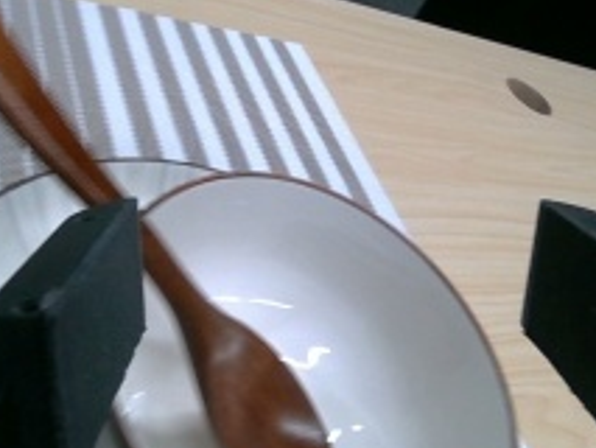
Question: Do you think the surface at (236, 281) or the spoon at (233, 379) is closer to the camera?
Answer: The spoon at (233, 379)

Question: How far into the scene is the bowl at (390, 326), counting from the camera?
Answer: About 0.199 m

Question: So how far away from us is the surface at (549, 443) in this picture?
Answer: About 0.280 m

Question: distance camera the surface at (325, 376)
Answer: About 0.204 m

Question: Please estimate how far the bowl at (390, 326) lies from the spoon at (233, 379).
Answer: About 0.059 m

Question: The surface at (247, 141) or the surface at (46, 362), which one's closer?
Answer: The surface at (46, 362)

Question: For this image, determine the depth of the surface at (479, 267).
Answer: About 0.342 m

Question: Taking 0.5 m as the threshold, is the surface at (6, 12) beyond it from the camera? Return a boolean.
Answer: False

